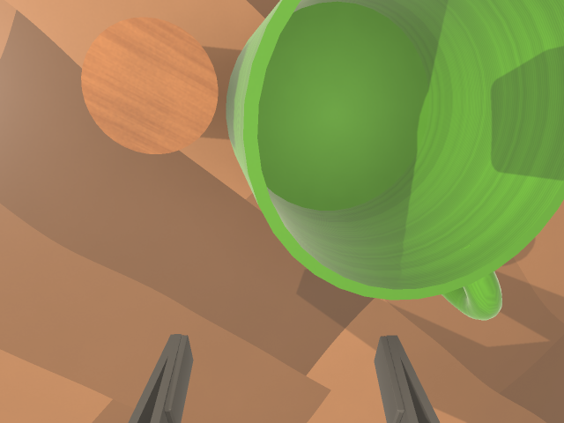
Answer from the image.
### Which sits further from the lens, the mug at pixel column 404, row 139 or the cylinder at pixel column 149, row 85? Reply in plain English.
The mug is the more distant one.

### the spot at column 89, row 245 or the spot at column 200, row 411 nearer to camera
Reply in plain English.
Pretty sure it's the spot at column 89, row 245.

### In this picture, how far from the camera is the spot at column 122, row 199? Reply in plain English.
Estimated at 6.1 inches.

